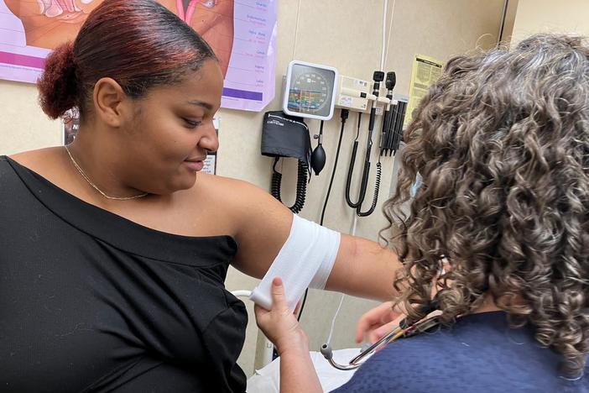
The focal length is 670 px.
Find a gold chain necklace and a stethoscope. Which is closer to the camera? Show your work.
Gold chain necklace: pixel (95, 186), depth ≈ 98.9 cm
Stethoscope: pixel (380, 343), depth ≈ 88.8 cm
Depths: 88.8 < 98.9
Closer to the camera: stethoscope
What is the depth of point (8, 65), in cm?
114.7
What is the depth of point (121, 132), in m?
0.94
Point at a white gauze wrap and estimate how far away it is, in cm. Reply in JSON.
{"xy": [300, 262], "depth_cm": 112.1}
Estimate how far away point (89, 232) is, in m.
0.94
